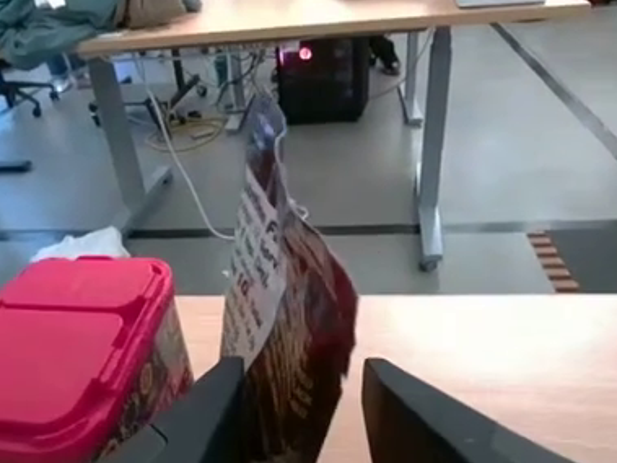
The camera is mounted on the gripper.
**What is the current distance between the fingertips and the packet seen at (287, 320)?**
0.6in

